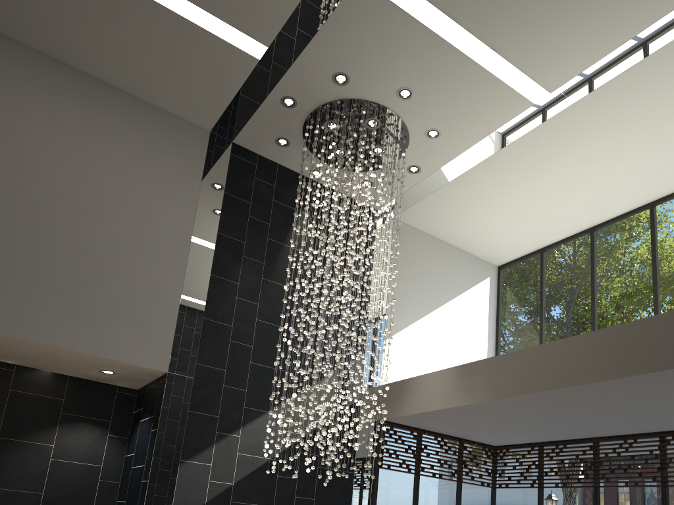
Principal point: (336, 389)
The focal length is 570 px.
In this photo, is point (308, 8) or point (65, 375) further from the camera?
point (65, 375)

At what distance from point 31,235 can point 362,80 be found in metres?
3.80

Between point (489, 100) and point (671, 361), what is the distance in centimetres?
345

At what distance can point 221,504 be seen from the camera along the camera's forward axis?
6.43 m

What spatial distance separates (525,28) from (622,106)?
5.10 ft

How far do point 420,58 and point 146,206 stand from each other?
11.0ft

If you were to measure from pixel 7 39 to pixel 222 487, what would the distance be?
17.3 feet

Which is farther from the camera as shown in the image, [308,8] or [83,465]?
[83,465]

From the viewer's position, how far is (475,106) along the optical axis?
6.24 meters

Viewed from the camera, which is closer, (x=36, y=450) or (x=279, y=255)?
(x=36, y=450)

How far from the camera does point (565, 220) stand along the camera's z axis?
8.22 m

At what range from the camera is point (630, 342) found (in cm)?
493

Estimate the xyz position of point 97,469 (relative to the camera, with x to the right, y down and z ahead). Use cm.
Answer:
(-295, 99, 697)

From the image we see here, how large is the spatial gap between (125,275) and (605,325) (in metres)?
6.23

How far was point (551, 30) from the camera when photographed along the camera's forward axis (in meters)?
5.24

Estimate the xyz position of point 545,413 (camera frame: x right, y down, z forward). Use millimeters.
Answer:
(2390, 289, 6490)

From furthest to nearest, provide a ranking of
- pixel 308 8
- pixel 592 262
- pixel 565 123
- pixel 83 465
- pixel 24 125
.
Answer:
1. pixel 592 262
2. pixel 83 465
3. pixel 565 123
4. pixel 24 125
5. pixel 308 8

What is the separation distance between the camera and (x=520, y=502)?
8.36m

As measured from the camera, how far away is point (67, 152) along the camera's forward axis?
6082mm

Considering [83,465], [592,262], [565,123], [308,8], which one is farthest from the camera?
[592,262]

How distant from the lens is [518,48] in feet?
18.0

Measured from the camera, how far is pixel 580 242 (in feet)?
27.7

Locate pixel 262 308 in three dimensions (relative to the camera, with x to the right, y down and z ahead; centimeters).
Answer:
(-93, -100, 710)
